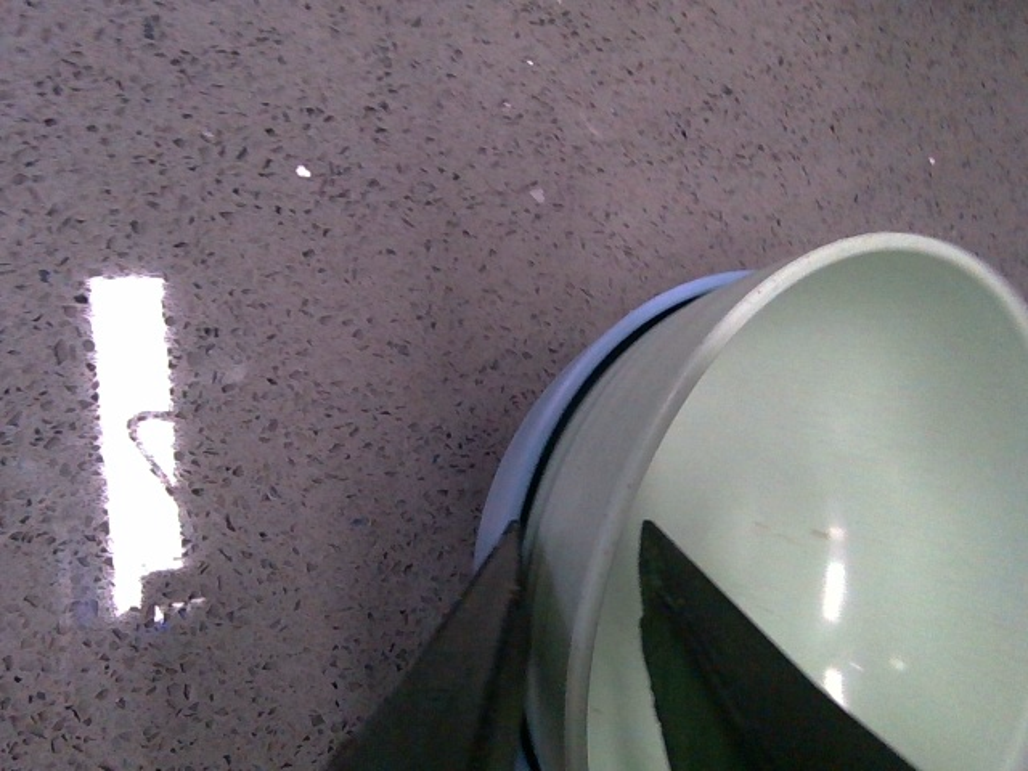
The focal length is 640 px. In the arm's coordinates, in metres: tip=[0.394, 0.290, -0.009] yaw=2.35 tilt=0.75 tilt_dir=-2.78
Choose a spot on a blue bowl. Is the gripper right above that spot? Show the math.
Blue bowl: pixel (546, 436)
Going straight down, the gripper lands at: (564, 536)
Offset right in the picture ≈ 0.001 m
Offset up in the picture ≈ 0.016 m
Picture right, in the arm's axes = (cos(yaw), sin(yaw)) = (cos(2.35), sin(2.35)) = (-0.703, 0.711)
Picture up, in the arm's axes = (-sin(yaw), cos(yaw)) = (-0.711, -0.703)
Move = offset right × picture right + offset up × picture up = 0.001 × (-0.703, 0.711) + 0.016 × (-0.711, -0.703) = (-0.012, -0.011) m
New position = tip + move = (0.394, 0.290) + (-0.012, -0.011) = (0.382, 0.279) m
Length of the move = √((-0.012)² + (-0.011)²) = 0.016 m
Lined up (within 0.02 m)? 0.016 < 0.02, so yes
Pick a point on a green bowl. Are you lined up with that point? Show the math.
Green bowl: pixel (836, 484)
Going straight down, the gripper lands at: (564, 536)
Offset right in the picture ≈ 0.096 m
Offset up in the picture ≈ 0.009 m
Picture right, in the arm's axes = (cos(yaw), sin(yaw)) = (cos(2.35), sin(2.35)) = (-0.703, 0.711)
Picture up, in the arm's axes = (-sin(yaw), cos(yaw)) = (-0.711, -0.703)
Move = offset right × picture right + offset up × picture up = 0.096 × (-0.703, 0.711) + 0.009 × (-0.711, -0.703) = (-0.074, 0.062) m
New position = tip + move = (0.394, 0.290) + (-0.074, 0.062) = (0.320, 0.352) m
Length of the move = √((-0.074)² + 0.062²) = 0.097 m
Lined up (within 0.02 m)? 0.097 ≥ 0.02, so no
